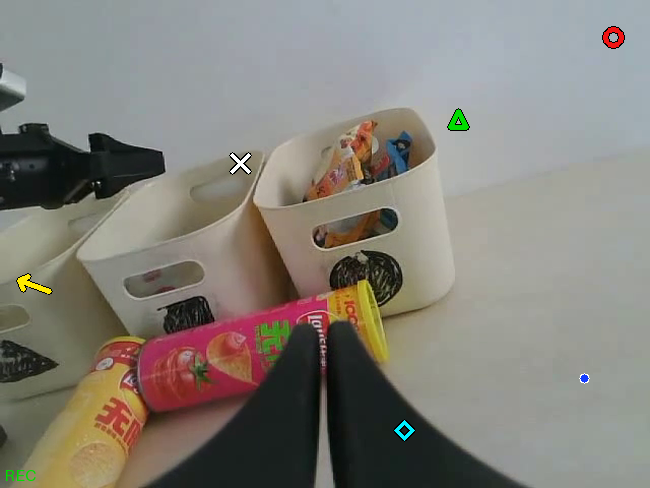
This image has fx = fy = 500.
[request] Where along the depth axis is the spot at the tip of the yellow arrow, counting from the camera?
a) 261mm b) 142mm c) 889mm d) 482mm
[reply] d
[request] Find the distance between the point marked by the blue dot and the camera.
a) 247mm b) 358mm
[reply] b
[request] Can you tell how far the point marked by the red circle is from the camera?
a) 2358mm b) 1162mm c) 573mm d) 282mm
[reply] c
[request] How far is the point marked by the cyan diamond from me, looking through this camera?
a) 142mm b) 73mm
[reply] b
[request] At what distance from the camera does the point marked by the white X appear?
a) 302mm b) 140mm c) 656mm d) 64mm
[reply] c
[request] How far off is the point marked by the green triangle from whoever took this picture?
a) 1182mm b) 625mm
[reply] b
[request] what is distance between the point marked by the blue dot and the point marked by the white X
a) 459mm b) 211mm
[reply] a
